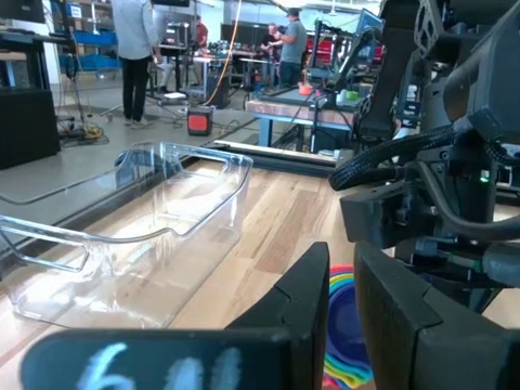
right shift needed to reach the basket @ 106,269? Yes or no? No
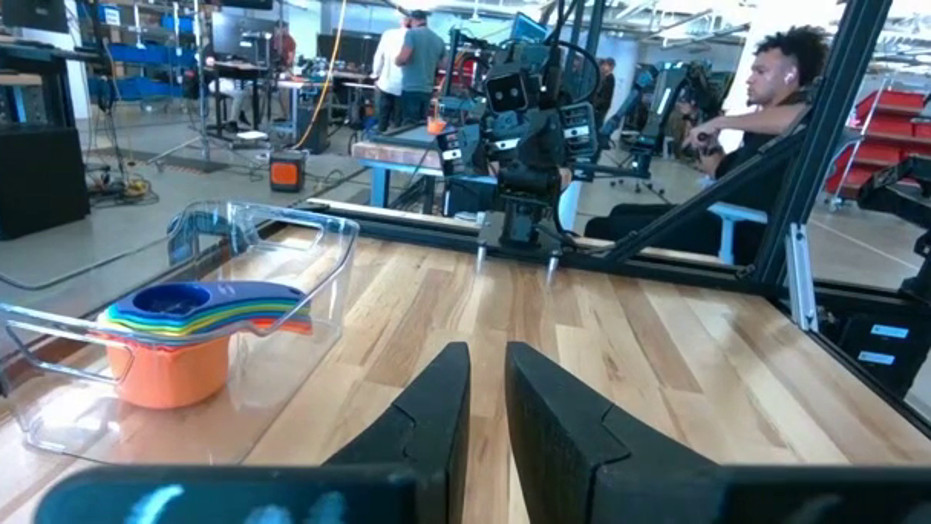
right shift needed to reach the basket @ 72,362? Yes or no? No
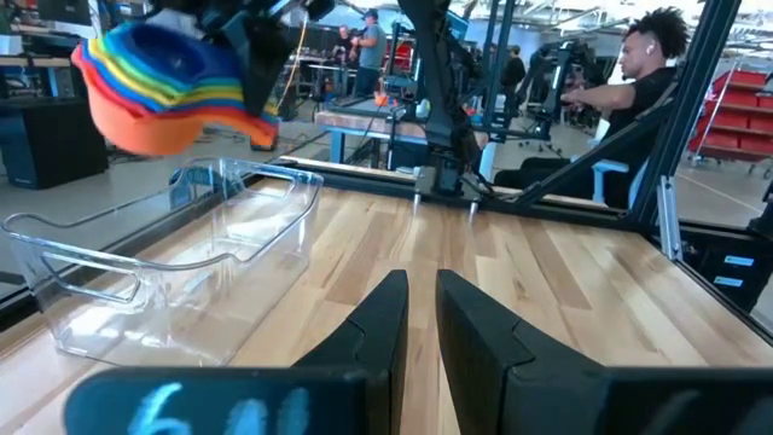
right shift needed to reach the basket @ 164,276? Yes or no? No
